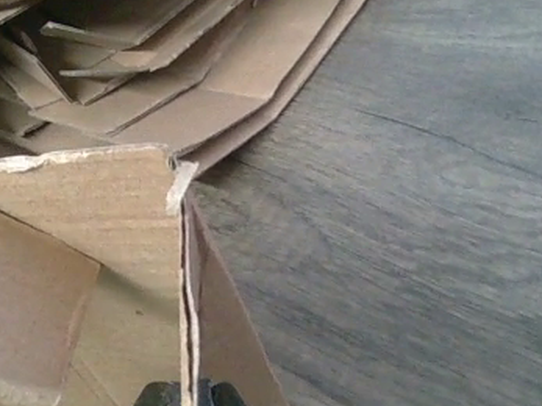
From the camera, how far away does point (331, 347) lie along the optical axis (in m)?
0.199

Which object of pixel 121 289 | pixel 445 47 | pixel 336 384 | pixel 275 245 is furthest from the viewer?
pixel 445 47

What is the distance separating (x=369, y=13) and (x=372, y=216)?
0.388 ft

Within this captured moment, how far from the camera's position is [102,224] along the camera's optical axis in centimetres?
11.4

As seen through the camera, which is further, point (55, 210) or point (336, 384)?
point (336, 384)

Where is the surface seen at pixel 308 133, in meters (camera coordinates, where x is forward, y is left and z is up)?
(0.258, -0.015, 0.029)

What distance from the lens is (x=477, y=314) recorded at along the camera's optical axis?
19.8cm

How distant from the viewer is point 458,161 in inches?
9.23

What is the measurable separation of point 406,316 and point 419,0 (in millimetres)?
162

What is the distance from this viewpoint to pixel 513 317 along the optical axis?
0.195 metres

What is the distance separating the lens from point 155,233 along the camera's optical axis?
11.6 cm

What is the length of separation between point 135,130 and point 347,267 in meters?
0.101

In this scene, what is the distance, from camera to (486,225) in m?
0.216

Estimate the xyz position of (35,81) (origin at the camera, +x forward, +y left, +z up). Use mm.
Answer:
(283, 114, 59)

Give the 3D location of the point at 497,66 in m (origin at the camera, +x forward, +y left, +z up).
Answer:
(0.260, -0.090, 0.055)

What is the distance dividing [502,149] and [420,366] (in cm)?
9.0

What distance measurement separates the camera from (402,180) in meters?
0.234

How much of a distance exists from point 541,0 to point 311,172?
0.128 m

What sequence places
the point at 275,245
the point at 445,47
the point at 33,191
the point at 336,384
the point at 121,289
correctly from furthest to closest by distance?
1. the point at 445,47
2. the point at 275,245
3. the point at 336,384
4. the point at 121,289
5. the point at 33,191

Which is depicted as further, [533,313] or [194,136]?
[194,136]

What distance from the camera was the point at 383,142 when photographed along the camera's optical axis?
0.809ft

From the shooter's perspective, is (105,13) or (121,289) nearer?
(121,289)

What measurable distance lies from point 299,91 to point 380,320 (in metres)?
0.115
